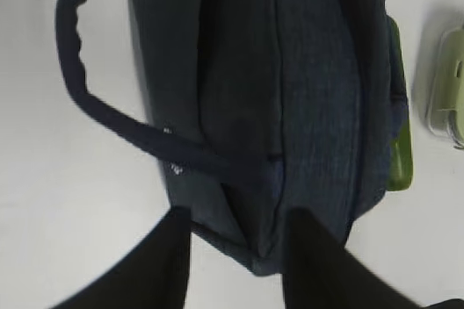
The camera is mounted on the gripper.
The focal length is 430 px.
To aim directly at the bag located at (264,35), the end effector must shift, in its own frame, up.
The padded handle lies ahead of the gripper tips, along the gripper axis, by 4.4 inches.
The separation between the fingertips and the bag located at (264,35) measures 4.8 inches.
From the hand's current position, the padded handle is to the left.
